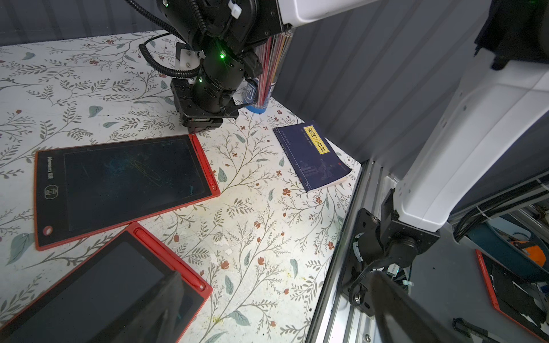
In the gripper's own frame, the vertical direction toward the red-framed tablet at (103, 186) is down.
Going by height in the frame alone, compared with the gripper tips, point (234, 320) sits lower.
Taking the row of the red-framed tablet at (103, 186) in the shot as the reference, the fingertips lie below it.
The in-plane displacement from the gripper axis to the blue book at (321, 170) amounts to 11.2 cm to the right and 12.1 cm down.
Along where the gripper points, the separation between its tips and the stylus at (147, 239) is 13.3 cm.
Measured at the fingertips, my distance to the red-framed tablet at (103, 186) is 31.5 cm.
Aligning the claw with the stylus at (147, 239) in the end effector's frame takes 17.3 cm to the left and 11.0 cm down.
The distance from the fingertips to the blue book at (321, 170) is 38.7 cm.
